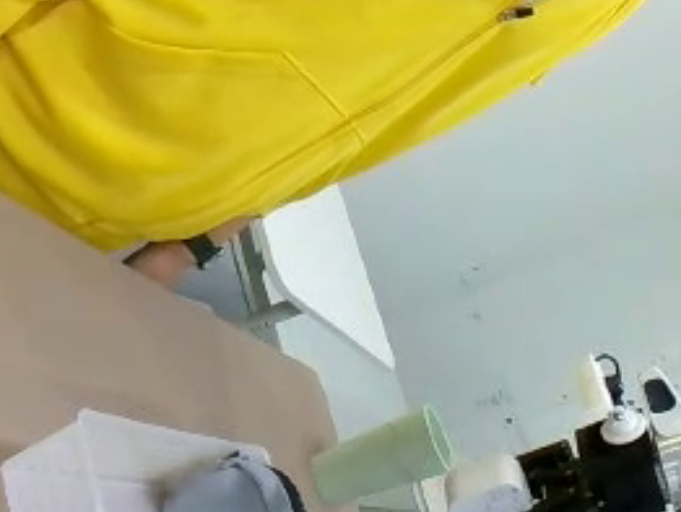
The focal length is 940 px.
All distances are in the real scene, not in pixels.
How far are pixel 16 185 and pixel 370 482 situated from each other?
56.5cm

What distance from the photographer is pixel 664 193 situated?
312.4cm

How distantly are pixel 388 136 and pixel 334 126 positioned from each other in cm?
7.9

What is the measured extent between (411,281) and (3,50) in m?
2.649

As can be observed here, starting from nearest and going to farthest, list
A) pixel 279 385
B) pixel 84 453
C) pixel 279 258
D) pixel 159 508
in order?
pixel 84 453, pixel 159 508, pixel 279 385, pixel 279 258

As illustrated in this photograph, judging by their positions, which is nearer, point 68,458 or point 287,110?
point 68,458

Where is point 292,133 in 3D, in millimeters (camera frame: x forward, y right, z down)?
(766, -40, -100)

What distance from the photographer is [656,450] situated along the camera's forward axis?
29.32 inches

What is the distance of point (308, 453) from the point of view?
111.7 cm

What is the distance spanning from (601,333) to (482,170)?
65.4 cm

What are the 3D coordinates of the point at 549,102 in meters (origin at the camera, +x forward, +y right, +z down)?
(2.727, 0.614, -0.461)

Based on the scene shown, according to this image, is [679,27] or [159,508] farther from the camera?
[679,27]

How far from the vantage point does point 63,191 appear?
77.9cm

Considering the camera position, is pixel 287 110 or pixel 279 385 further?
pixel 279 385

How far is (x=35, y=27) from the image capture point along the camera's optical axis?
0.700m

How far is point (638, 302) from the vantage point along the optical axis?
116.89 inches

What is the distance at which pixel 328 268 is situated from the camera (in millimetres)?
1622

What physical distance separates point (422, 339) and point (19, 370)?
2581 millimetres

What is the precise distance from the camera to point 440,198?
299.6 centimetres

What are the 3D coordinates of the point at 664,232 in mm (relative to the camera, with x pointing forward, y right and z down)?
(3084, 1099, -91)

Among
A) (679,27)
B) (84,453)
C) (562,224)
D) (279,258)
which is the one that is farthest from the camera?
(562,224)

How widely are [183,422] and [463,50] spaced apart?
0.409 meters

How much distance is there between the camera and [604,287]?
3040 mm
